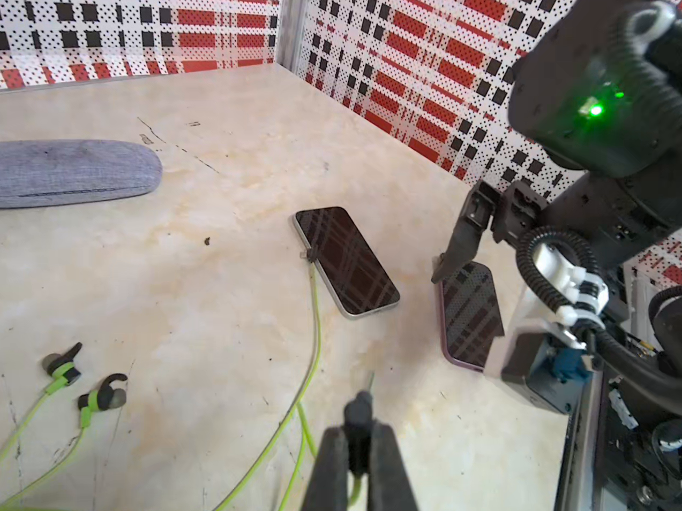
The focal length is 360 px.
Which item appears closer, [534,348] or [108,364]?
[534,348]

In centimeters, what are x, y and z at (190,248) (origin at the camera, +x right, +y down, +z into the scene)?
(-14.8, -0.8, 36.6)

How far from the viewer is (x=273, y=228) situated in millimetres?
416

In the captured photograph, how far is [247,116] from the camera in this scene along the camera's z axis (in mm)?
576

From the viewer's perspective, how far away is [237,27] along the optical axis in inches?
27.15

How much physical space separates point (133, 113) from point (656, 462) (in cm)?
69.0

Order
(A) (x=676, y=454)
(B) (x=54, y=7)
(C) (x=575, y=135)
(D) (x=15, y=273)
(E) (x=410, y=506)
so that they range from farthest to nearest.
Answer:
(B) (x=54, y=7) > (A) (x=676, y=454) > (D) (x=15, y=273) > (C) (x=575, y=135) > (E) (x=410, y=506)

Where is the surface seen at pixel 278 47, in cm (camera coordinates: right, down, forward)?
(-13.5, -43.0, 78.5)

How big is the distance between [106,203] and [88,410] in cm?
20.8

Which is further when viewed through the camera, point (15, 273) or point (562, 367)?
point (15, 273)

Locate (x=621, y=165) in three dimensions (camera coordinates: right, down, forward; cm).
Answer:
(14.8, -4.5, 18.3)

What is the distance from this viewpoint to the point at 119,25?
0.55 metres

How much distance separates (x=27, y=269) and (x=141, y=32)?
0.45 m

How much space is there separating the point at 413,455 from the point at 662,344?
0.24 m

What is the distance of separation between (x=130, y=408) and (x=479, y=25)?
66.2cm

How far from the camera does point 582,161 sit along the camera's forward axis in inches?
7.39

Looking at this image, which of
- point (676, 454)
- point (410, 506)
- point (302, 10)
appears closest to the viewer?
point (410, 506)

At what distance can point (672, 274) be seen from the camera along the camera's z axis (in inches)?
21.72

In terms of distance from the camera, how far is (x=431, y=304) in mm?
402

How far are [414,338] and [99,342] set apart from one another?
0.27 meters

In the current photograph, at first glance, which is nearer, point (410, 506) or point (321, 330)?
point (410, 506)

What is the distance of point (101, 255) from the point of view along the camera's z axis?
0.33 metres

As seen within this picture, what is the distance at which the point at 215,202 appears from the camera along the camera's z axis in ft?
1.37
